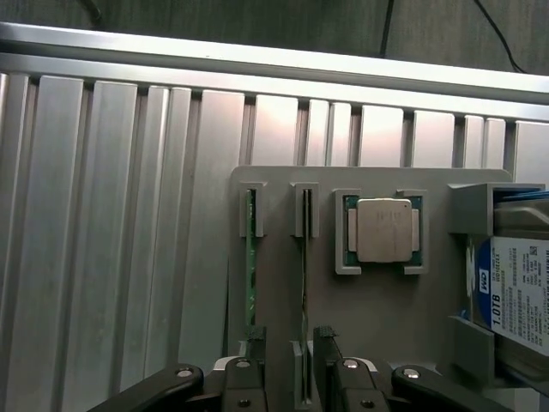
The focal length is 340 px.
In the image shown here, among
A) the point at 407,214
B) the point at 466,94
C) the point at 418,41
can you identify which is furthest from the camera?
the point at 418,41

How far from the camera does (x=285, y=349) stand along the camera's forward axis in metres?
0.23

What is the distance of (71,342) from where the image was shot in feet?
0.80

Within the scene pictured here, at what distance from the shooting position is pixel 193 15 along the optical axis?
3.696 feet

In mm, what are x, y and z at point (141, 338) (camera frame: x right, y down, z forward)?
(-96, 94, 244)

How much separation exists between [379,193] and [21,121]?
10.53 inches

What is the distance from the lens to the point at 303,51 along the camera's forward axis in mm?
253

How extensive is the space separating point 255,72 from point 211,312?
181mm

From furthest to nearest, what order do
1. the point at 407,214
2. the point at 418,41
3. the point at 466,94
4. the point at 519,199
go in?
the point at 418,41, the point at 466,94, the point at 407,214, the point at 519,199

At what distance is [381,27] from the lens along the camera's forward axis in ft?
3.73

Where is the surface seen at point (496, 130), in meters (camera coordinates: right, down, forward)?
(0.171, -0.061, 0.256)

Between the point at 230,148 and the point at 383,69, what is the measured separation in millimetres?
130

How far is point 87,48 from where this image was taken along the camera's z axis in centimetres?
24.9

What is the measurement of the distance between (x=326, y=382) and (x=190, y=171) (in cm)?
18.5

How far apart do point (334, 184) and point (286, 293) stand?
0.276 feet

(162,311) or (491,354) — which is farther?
(162,311)

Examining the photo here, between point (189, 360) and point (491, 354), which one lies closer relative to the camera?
point (491, 354)

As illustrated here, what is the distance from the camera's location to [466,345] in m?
0.23

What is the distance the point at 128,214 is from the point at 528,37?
1464mm

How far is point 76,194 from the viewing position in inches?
9.70

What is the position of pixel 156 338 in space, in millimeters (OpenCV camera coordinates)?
(-85, 94, 245)

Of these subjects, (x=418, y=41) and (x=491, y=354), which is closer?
(x=491, y=354)

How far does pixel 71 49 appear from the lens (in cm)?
24.9
